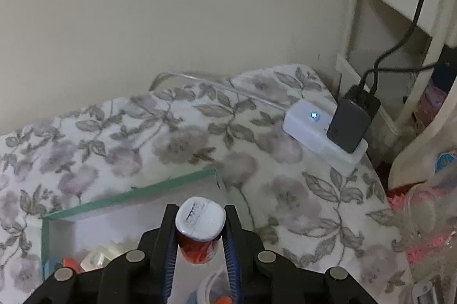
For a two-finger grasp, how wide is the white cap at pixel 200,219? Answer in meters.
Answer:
0.020 m
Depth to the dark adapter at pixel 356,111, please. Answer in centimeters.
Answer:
20.1 cm
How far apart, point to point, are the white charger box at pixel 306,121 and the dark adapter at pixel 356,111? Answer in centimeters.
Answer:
8.1 cm
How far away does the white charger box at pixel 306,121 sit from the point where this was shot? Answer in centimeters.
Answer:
27.9 cm
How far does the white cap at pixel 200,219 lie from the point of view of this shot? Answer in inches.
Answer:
3.8 in
